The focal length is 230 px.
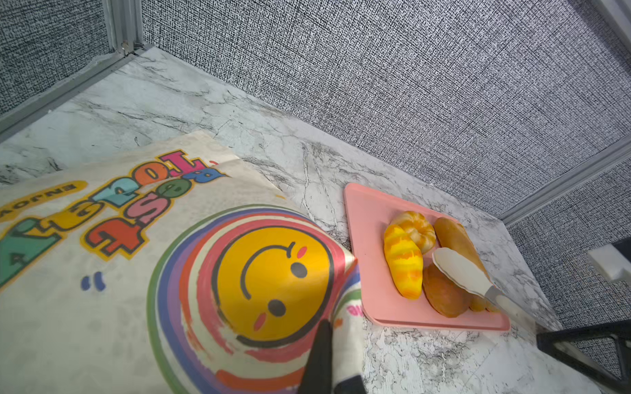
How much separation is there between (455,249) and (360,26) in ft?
1.587

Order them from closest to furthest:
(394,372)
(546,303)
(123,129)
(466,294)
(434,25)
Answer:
(394,372)
(123,129)
(466,294)
(434,25)
(546,303)

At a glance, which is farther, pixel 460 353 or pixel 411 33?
pixel 411 33

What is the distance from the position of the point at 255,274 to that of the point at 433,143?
2.180 ft

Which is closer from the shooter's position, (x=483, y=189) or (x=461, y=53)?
(x=461, y=53)

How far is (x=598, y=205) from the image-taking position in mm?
609

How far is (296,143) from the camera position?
0.509 m

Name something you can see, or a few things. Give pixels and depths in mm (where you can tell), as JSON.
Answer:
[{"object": "cream-white paper bag", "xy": [98, 304]}, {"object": "flat pink plastic tray", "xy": [367, 219], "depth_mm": 460}, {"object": "round dark brown bun", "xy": [443, 293], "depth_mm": 375}, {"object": "long golden loaf", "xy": [456, 241], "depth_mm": 480}]

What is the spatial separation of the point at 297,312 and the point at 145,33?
0.635 m

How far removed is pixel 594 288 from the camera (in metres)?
0.566

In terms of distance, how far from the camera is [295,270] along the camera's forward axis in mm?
123

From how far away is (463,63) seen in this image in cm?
50.6

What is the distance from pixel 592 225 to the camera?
0.608 m

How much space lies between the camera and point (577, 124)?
22.57 inches

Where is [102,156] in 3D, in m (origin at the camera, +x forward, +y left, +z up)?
(0.310, 0.270, 0.047)

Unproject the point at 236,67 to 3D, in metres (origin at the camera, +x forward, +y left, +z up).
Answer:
(0.539, 0.178, 0.274)

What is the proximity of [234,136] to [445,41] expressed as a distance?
47.7cm

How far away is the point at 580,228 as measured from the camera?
2.062 feet
